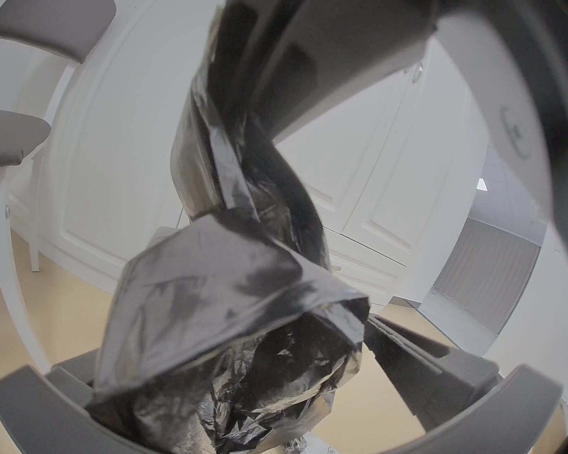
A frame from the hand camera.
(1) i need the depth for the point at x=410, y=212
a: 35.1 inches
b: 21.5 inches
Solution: b: 21.5 inches
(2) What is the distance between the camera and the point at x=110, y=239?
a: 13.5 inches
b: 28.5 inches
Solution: a: 13.5 inches
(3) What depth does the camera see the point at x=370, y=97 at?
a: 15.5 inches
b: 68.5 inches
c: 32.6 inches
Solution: a: 15.5 inches
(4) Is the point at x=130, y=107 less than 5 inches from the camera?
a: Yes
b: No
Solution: b: No
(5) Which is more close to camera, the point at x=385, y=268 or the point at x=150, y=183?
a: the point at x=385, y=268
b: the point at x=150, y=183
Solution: b: the point at x=150, y=183
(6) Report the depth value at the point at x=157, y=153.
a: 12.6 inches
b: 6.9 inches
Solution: a: 12.6 inches
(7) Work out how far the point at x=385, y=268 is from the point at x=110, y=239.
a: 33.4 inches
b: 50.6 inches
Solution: a: 33.4 inches
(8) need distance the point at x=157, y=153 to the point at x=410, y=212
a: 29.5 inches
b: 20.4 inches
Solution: a: 29.5 inches
